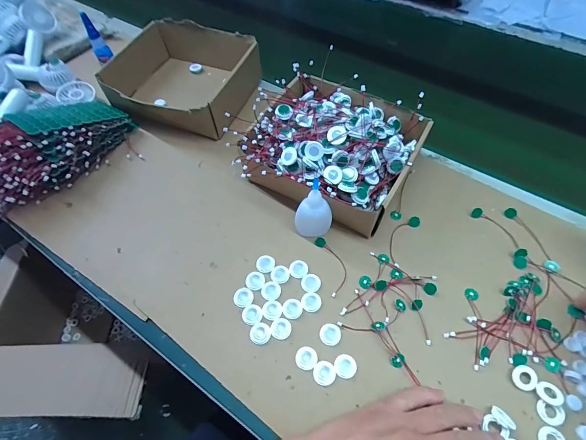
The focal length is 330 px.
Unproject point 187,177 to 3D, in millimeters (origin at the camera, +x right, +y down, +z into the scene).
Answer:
(-157, -63, 489)

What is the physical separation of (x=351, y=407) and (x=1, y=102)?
69.2 cm

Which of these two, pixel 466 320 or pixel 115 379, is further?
pixel 115 379

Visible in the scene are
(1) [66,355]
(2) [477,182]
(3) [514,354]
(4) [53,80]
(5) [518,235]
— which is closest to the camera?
(3) [514,354]

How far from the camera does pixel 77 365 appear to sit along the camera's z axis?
2.754ft

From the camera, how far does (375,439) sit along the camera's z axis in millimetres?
281

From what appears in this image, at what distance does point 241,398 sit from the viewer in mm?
336

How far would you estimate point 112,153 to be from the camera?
0.512 m

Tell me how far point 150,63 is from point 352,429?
659 millimetres

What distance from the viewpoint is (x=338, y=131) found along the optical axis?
1.285 feet

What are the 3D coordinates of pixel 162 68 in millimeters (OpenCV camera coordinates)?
(-252, -292, 635)

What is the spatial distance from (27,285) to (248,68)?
36.61 inches

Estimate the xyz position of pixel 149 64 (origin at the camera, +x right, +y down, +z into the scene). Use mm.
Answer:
(-268, -289, 614)

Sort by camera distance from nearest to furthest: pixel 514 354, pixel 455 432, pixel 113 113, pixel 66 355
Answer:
1. pixel 455 432
2. pixel 514 354
3. pixel 113 113
4. pixel 66 355

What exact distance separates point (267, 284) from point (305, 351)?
0.088 m

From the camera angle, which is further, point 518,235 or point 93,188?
point 93,188

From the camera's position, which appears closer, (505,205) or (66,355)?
(505,205)

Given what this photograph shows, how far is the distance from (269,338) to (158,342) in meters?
0.123

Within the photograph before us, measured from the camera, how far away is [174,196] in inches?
18.49

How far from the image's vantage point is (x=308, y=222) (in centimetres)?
40.4

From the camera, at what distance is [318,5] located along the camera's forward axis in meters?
0.874

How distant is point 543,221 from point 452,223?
119 mm

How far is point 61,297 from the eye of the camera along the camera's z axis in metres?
1.141
